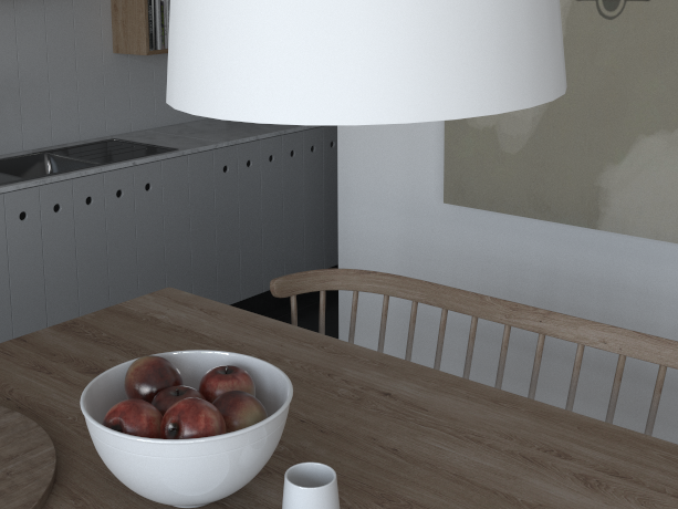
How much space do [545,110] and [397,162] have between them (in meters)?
0.60

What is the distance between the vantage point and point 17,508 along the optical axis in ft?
4.72

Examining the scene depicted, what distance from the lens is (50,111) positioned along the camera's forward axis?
4.27 m

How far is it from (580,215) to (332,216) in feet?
7.88

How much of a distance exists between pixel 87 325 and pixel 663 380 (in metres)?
1.20

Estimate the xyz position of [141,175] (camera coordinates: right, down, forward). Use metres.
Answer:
(-0.82, -0.33, 4.02)

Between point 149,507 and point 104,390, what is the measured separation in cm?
19

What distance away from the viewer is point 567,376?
3.00 meters

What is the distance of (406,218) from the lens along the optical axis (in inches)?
127

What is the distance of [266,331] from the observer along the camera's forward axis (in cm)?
216

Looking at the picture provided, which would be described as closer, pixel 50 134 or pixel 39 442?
pixel 39 442

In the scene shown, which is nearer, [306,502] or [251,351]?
[306,502]

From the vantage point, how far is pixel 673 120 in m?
2.56

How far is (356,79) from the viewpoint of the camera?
0.89m

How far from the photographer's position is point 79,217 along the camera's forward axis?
3.81 m

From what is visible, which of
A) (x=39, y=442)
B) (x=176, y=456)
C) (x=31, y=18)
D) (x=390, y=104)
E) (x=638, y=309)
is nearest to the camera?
(x=390, y=104)

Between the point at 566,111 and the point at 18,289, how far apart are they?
2125mm

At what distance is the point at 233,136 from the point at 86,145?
68cm

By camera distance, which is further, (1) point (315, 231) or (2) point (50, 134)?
(1) point (315, 231)

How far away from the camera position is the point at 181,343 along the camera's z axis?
209 centimetres

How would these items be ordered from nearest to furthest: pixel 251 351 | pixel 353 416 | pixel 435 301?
pixel 353 416 → pixel 251 351 → pixel 435 301

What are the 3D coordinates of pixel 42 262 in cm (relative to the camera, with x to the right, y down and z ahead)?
(-114, 3, 372)

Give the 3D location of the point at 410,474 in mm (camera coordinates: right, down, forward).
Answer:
(111, 338, 1587)
